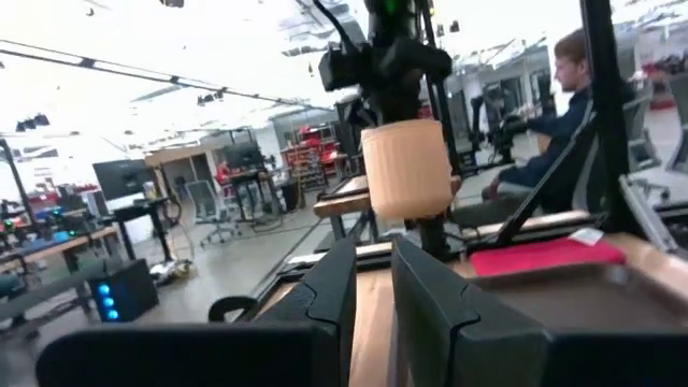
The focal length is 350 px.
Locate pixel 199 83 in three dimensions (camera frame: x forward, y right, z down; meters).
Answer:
(5.121, -2.175, -1.669)

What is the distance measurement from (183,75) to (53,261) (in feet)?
9.716

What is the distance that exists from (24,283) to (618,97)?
3.977m

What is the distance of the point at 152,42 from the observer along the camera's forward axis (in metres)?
4.348

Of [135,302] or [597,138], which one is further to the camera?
[135,302]

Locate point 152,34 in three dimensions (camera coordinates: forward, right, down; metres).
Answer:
(4.271, -2.409, -1.998)

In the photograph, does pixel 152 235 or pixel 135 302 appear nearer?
pixel 135 302

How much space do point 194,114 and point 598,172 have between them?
5.482 m

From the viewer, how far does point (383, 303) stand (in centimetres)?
62.6

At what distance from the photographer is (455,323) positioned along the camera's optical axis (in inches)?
2.62

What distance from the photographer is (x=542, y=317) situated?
18.66 inches

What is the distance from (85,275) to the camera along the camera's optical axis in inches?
117.17

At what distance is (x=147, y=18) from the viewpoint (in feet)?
13.403

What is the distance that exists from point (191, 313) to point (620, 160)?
3.029 metres

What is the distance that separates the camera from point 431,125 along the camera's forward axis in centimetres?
33.9

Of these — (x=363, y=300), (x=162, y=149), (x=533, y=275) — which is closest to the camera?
(x=533, y=275)

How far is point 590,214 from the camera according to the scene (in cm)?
75.6
